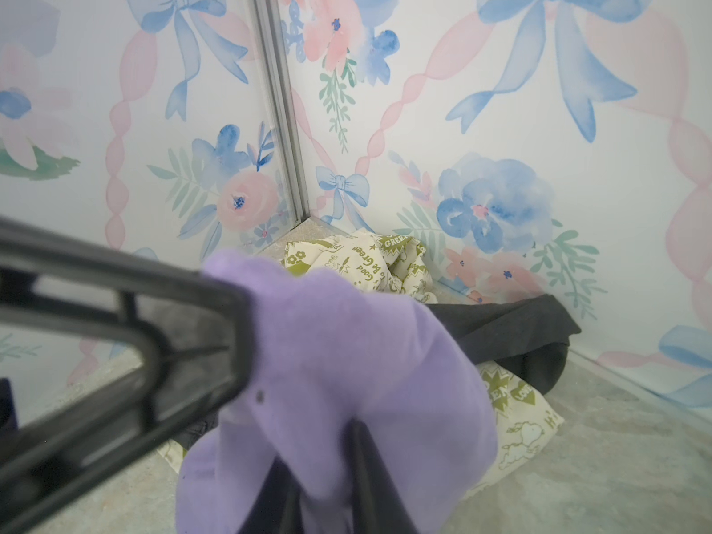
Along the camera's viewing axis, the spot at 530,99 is 34 centimeters out.
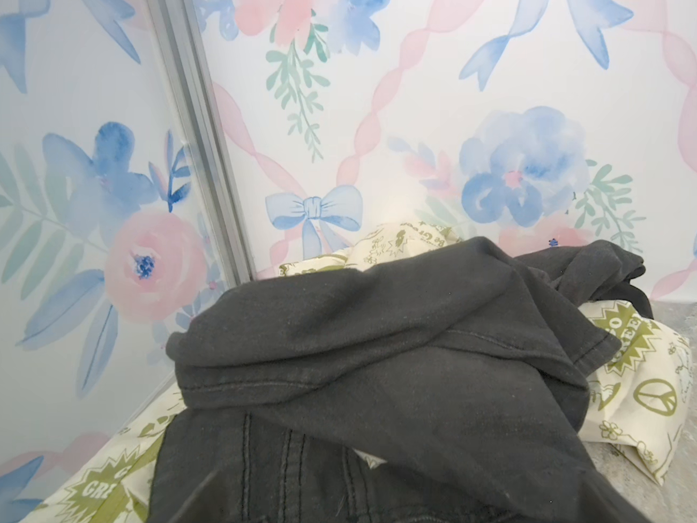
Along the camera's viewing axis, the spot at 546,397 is 20 centimeters out.
